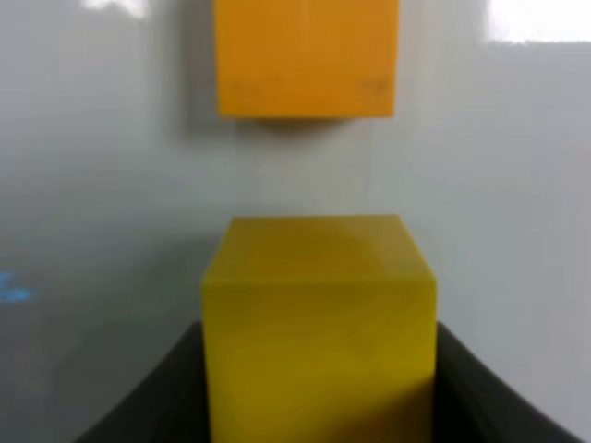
> What distance is the surface at (129, 403) from the camera at, in mm?
105
> How far apart are the surface at (486, 404) and the surface at (129, 403) in real space, point to point, in mm?
68
> Say the depth of the surface at (481, 376). (in mm)
116
> Camera distance of the surface at (486, 404), in mm?
111
> How far off is the surface at (481, 376) from the surface at (162, 398), in mm?
64
> Depth of the surface at (162, 398) from the viewer, in mm?
111
